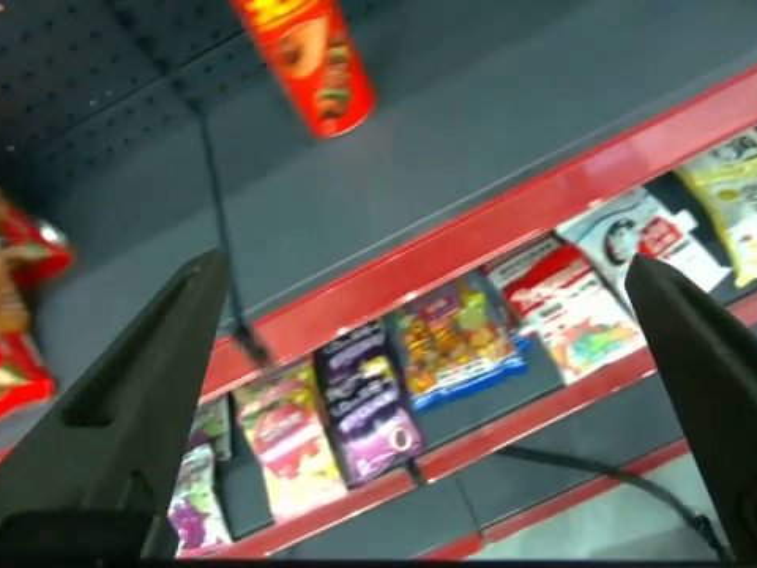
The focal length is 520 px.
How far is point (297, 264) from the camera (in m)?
0.385
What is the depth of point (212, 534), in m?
0.734
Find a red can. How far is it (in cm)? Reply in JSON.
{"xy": [295, 29], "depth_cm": 37.2}
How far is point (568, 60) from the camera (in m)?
0.399
